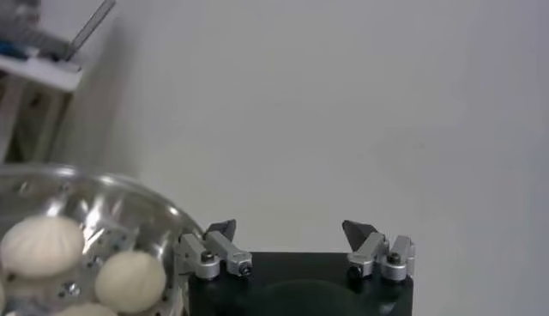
<question>Figure out whether pixel (211, 57) or pixel (467, 186) is nearer the camera.
(A) pixel (467, 186) (B) pixel (211, 57)</question>
<answer>A</answer>
<question>For the log: distance between pixel (84, 213) and pixel (178, 163)?
(A) 0.15 m (B) 0.24 m (C) 0.10 m (D) 0.37 m</question>
<answer>D</answer>
<question>In this picture, how far from the camera is pixel (33, 292)?
(A) 0.61 m (B) 0.29 m (C) 1.29 m</question>
<answer>B</answer>
<question>Which is farther out, pixel (498, 202) or pixel (269, 47)?
(A) pixel (269, 47) (B) pixel (498, 202)</question>
<answer>A</answer>
<question>What is the distance between the camera and pixel (84, 213)?
(A) 0.19 m (B) 0.09 m (C) 0.04 m (D) 0.41 m</question>
<answer>D</answer>
<question>Please report the distance between the lens and pixel (178, 163).
(A) 0.77 m (B) 0.40 m</question>
<answer>A</answer>
